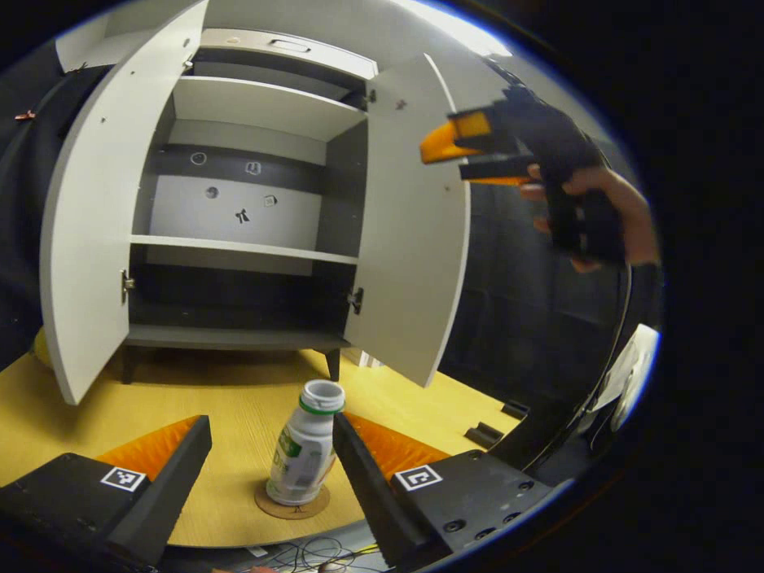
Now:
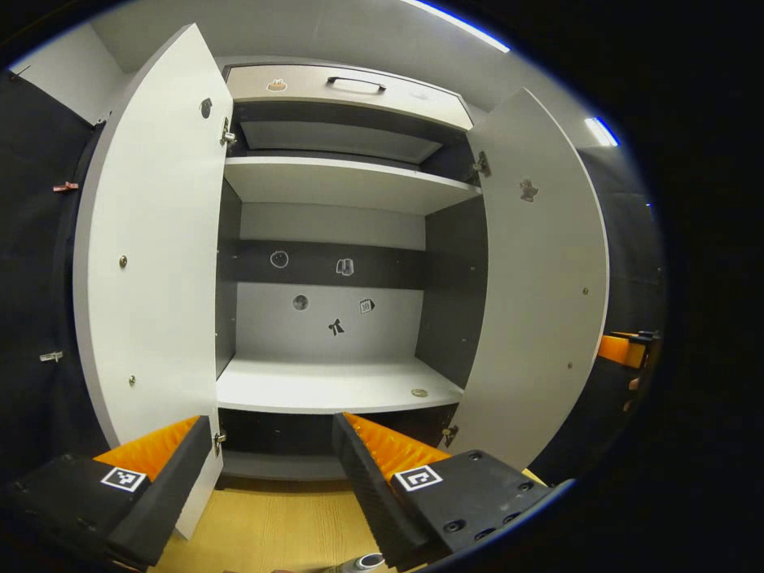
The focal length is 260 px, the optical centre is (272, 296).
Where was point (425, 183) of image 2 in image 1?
[326, 105]
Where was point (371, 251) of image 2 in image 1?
[277, 159]
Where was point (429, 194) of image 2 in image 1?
[329, 118]
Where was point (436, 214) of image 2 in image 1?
[335, 139]
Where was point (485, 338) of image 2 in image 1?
[372, 204]
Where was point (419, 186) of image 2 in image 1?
[321, 109]
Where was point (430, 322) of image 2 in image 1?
[327, 219]
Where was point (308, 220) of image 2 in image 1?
[227, 134]
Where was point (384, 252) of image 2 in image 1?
[288, 163]
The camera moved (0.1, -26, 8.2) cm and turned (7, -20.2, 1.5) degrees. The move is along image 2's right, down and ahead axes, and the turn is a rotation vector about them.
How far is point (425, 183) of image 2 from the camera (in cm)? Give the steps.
Same point in image 1: (326, 105)
Lens distortion: too large to triangulate
Depth by eye ~ 38.2 cm
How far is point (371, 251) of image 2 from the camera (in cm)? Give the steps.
Same point in image 1: (277, 159)
Lens distortion: too large to triangulate
Depth by eye ~ 63.4 cm
